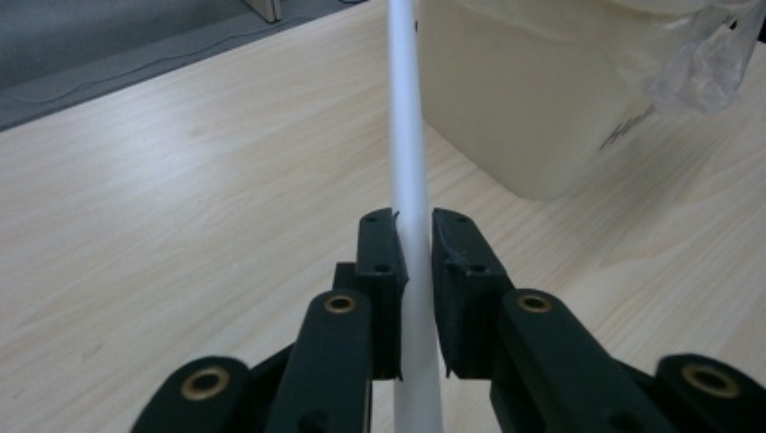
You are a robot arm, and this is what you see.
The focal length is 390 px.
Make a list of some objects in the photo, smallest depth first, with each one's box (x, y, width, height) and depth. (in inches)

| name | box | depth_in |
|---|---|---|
| clear plastic bag | [459, 0, 307, 112] | 7.0 |
| beige plastic bin | [417, 0, 315, 198] | 8.3 |

